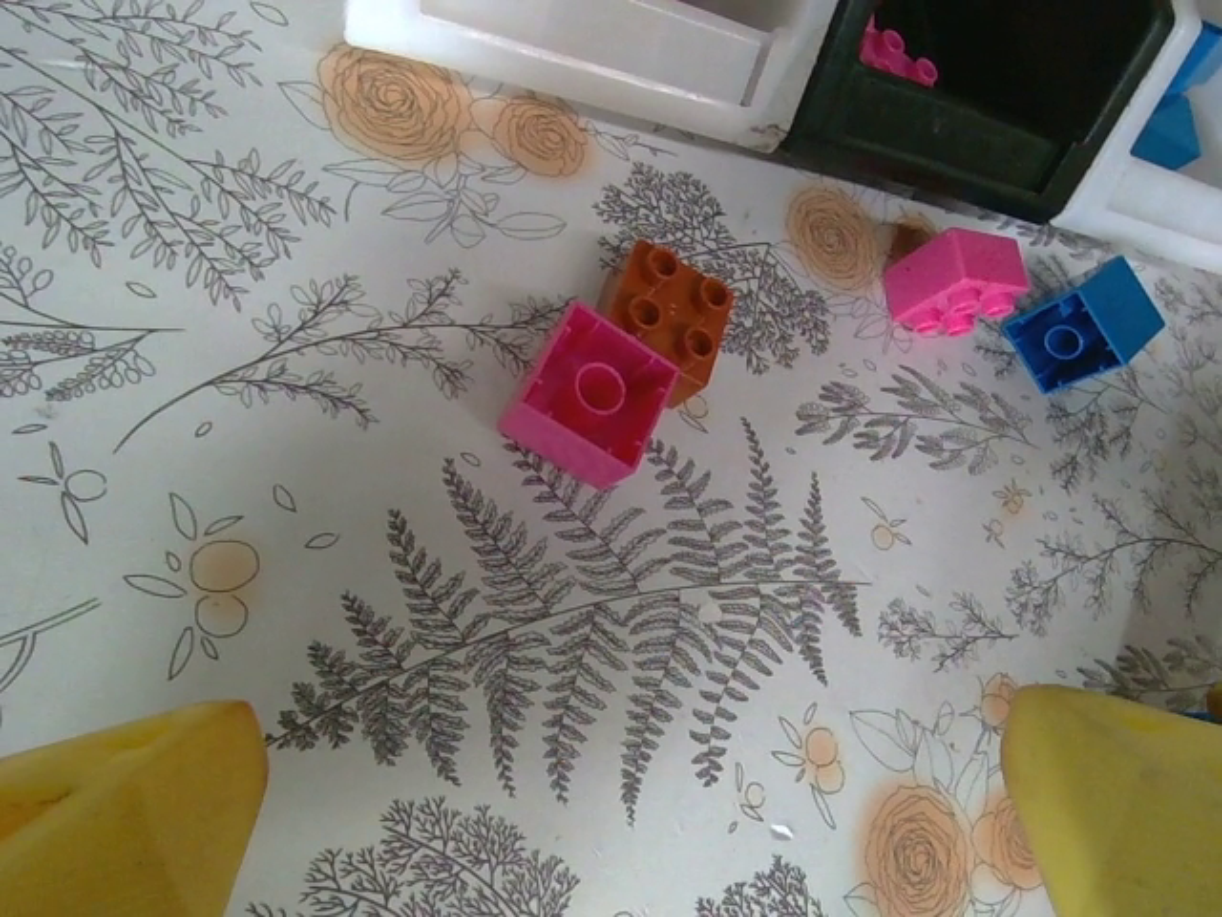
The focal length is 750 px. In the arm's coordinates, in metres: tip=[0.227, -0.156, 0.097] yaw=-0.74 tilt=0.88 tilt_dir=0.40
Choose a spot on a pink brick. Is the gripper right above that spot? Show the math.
Pink brick: at (587, 405)
Spot straight below the gripper: (465, 724)
Offset right in the image ≈ 0.019 m
Offset up in the image ≈ 0.069 m
Image right, in the arm's axes = (cos(yaw), sin(yaw)) = (cos(-0.74), sin(-0.74)) = (0.738, -0.674)
Image up, in the arm's axes = (-sin(yaw), cos(yaw)) = (0.674, 0.738)
Move = offset right * image right + offset up * image up = 0.019 * (0.738, -0.674) + 0.069 * (0.674, 0.738) = (0.061, 0.038) m
Goal = tip + move = (0.227, -0.156) + (0.061, 0.038) = (0.288, -0.118) m
Length of the move = sqrt(0.061^2 + 0.038^2) = 0.072 m
Lined up (within 0.02 m)? 0.072 >= 0.02, so no
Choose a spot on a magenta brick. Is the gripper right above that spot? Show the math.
Magenta brick: at (965, 276)
Spot straight below the gripper: (465, 724)
Offset right in the image ≈ 0.142 m
Offset up in the image ≈ 0.128 m
Image right, in the arm's axes = (cos(yaw), sin(yaw)) = (cos(-0.74), sin(-0.74)) = (0.738, -0.674)
Image up, in the arm's axes = (-sin(yaw), cos(yaw)) = (0.674, 0.738)
Move = offset right * image right + offset up * image up = 0.142 * (0.738, -0.674) + 0.128 * (0.674, 0.738) = (0.191, -0.001) m
Goal = tip + move = (0.227, -0.156) + (0.191, -0.001) = (0.418, -0.157) m
Length of the move = sqrt(0.191^2 + (-0.001)^2) = 0.191 m
Lined up (within 0.02 m)? 0.191 >= 0.02, so no
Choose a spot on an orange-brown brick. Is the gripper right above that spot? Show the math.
Orange-brown brick: at (673, 306)
Spot straight below the gripper: (465, 724)
Offset right in the image ≈ 0.043 m
Offset up in the image ≈ 0.101 m
Image right, in the arm's axes = (cos(yaw), sin(yaw)) = (cos(-0.74), sin(-0.74)) = (0.738, -0.674)
Image up, in the arm's axes = (-sin(yaw), cos(yaw)) = (0.674, 0.738)
Move = offset right * image right + offset up * image up = 0.043 * (0.738, -0.674) + 0.101 * (0.674, 0.738) = (0.100, 0.046) m
Goal = tip + move = (0.227, -0.156) + (0.100, 0.046) = (0.327, -0.110) m
Length of the move = sqrt(0.100^2 + 0.046^2) = 0.110 m
Lined up (within 0.02 m)? 0.110 >= 0.02, so no
